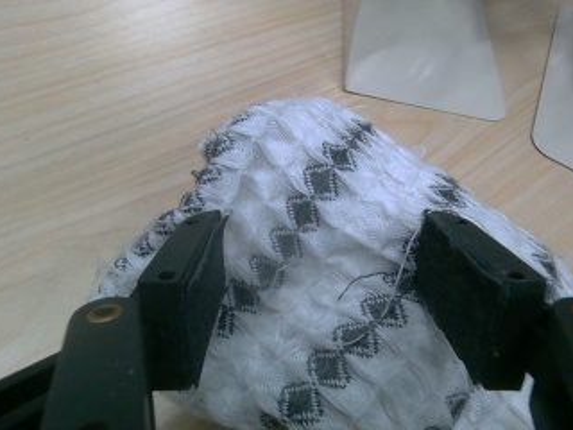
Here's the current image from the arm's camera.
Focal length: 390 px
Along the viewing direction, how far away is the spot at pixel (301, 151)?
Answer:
10.0 centimetres
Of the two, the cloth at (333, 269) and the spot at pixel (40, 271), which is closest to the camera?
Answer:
The cloth at (333, 269)
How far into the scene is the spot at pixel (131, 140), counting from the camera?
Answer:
14.8 centimetres
